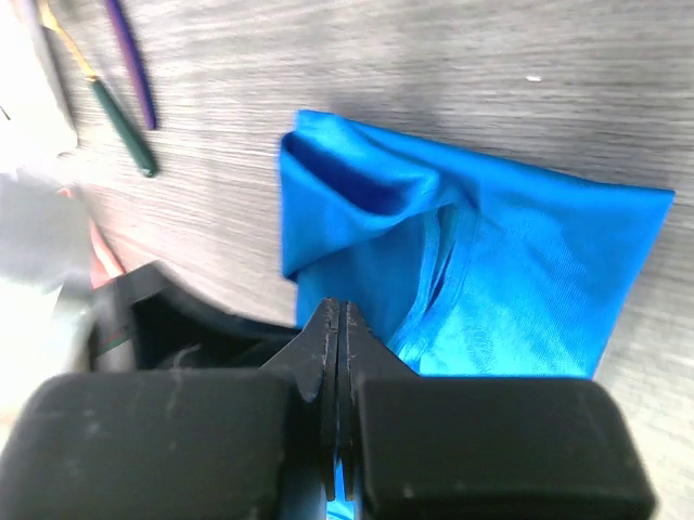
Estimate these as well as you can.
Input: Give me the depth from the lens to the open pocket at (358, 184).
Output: about 179 mm
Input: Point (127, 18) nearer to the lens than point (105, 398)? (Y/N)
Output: N
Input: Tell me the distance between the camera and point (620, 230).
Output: about 129 mm
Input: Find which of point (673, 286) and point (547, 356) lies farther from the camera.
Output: point (547, 356)
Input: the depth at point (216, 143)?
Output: about 265 mm
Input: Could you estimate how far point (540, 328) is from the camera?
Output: about 160 mm
